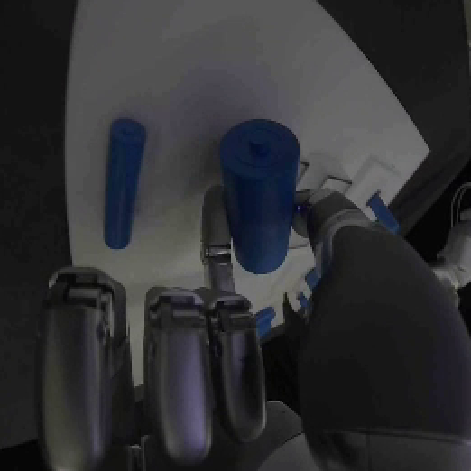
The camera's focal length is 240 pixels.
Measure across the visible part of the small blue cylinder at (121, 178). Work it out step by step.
True span ~ 4.9 cm
Edges: (113, 248), (129, 119)
Apparent span = sqrt((129 - 113)**2 + (248 - 119)**2) = 130 px
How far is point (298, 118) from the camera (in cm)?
13.5
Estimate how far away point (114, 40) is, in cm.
6.1
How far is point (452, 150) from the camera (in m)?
0.366
